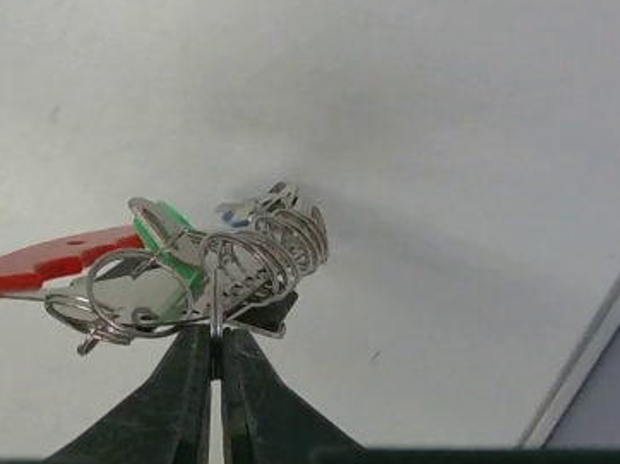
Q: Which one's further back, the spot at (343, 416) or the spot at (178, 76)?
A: the spot at (343, 416)
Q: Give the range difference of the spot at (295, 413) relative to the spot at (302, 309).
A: -306 millimeters
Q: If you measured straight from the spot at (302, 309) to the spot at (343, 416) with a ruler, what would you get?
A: 78 millimeters
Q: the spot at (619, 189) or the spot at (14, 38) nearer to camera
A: the spot at (14, 38)
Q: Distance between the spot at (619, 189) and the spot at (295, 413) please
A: 354 millimeters
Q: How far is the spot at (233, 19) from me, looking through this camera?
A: 348 millimeters
